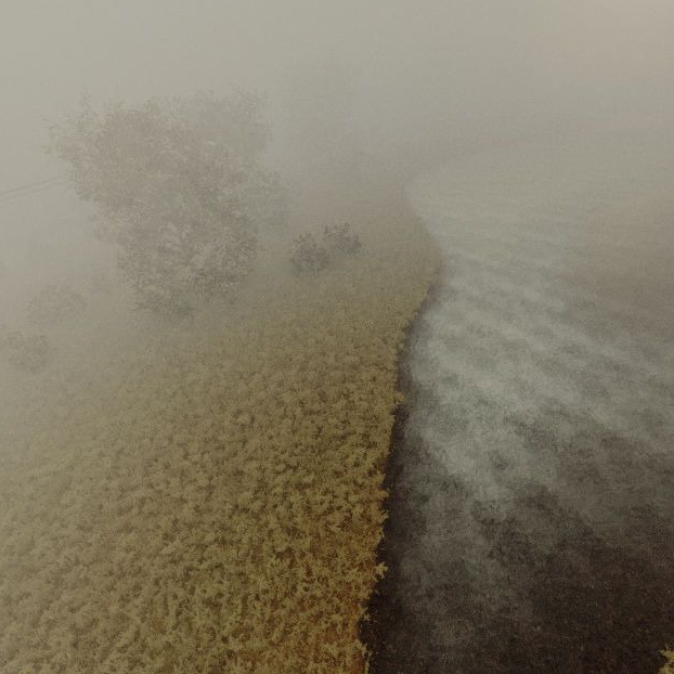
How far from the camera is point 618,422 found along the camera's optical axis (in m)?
15.3

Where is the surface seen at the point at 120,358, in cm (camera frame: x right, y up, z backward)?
(-1549, -151, -2474)

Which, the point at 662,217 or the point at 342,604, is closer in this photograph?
the point at 342,604

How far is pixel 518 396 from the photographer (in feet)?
57.1

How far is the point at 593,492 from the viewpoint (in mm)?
13094

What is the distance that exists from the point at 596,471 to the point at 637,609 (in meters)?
4.61

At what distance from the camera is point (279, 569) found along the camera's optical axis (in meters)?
12.2

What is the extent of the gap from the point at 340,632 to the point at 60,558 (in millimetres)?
11731

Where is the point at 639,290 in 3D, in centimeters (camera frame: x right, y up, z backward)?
(1966, 299, -2264)

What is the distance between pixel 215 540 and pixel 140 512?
4.13 meters

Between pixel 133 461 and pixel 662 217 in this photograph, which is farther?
pixel 662 217

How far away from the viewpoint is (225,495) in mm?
15211

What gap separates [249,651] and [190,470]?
25.6ft

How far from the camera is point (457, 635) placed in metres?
10.4

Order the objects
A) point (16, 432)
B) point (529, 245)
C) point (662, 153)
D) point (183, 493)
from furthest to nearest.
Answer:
point (662, 153), point (529, 245), point (16, 432), point (183, 493)

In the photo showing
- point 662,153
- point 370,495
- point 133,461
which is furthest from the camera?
point 662,153

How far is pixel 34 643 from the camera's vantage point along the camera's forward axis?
38.7 ft

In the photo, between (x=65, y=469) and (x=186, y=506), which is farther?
(x=65, y=469)

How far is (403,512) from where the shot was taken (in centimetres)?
1355
